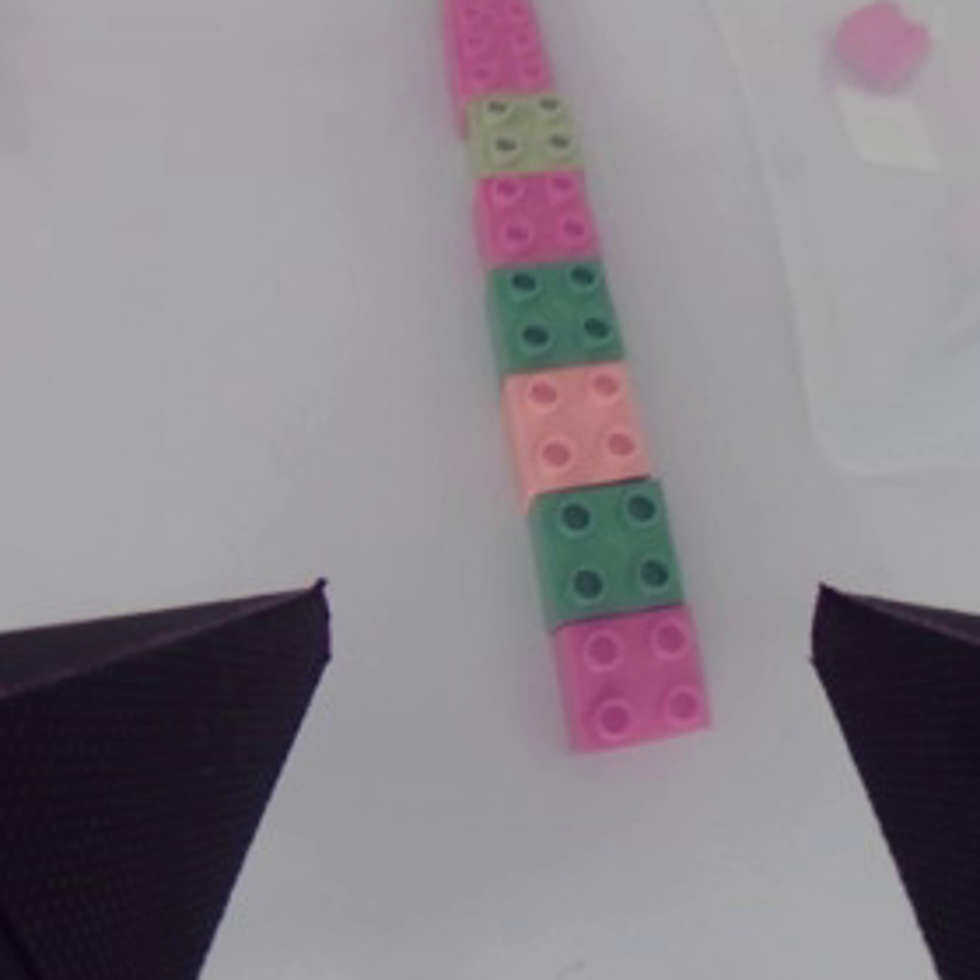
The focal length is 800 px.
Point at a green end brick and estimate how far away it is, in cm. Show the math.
Location: (607, 572)
Opposite edges: (538, 563), (668, 537)
Size in pixels = √((668 − 538)² + (563 − 537)²) = 133 px
Actual size ≈ 3.2 cm
Distance = focal length × actual size / size in pixels = 800 × 3.2 / 133 = 19.2 cm
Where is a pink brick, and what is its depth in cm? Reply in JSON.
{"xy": [631, 677], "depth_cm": 17.6}
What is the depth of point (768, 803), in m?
0.187
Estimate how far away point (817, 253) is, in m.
0.258
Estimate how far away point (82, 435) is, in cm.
19.4
